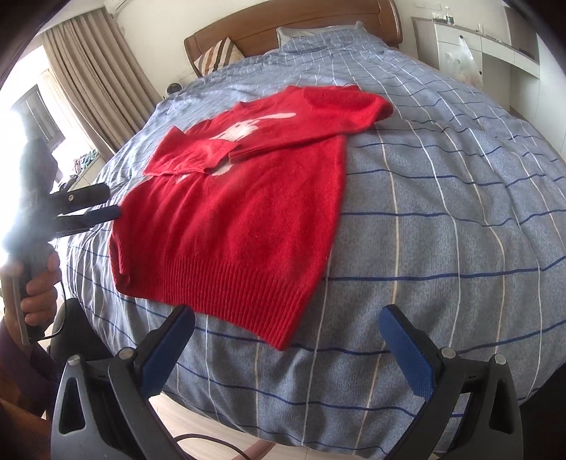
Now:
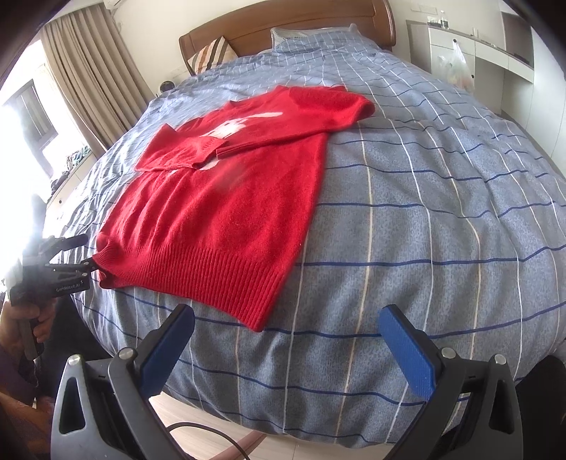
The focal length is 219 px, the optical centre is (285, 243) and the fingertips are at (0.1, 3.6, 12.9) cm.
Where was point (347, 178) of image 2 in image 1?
[370, 185]
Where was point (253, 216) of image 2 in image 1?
[273, 226]
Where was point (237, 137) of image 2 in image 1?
[250, 140]
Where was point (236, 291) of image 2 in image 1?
[257, 307]
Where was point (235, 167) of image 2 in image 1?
[250, 172]
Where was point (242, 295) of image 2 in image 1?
[264, 312]
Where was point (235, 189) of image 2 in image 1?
[252, 196]
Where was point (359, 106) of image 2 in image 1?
[378, 107]
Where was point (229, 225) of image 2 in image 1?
[247, 237]
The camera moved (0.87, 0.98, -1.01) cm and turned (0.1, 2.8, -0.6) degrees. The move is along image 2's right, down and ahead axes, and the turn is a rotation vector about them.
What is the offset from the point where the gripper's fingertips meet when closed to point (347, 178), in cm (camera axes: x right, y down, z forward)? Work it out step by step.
Match in image 1: (370, 185)
Lens distortion: too large to triangulate
Depth by eye ≈ 18.8 cm
Right of the camera ≈ 5.6 cm
Down from the camera ≈ -5.9 cm
From the fingertips = (right, down, depth) - fingertips = (5.6, -5.9, 18.8) - (0.1, 3.6, 12.9) = (5.5, -9.5, 5.9) cm
Between the fingers? no
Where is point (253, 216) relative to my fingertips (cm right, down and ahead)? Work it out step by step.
Match in image 1: (273, 226)
Lens distortion: too large to triangulate
Depth by eye ≈ 18.1 cm
Right of the camera = (x - centre x) · depth / focal length = (253 - 285) · 18.1 / 219 = -2.6 cm
Down from the camera = (y - centre y) · depth / focal length = (216 - 243) · 18.1 / 219 = -2.2 cm
From the fingertips = (right, down, depth) - fingertips = (-2.6, -2.2, 18.1) - (0.1, 3.6, 12.9) = (-2.7, -5.8, 5.2) cm
Between the fingers? no
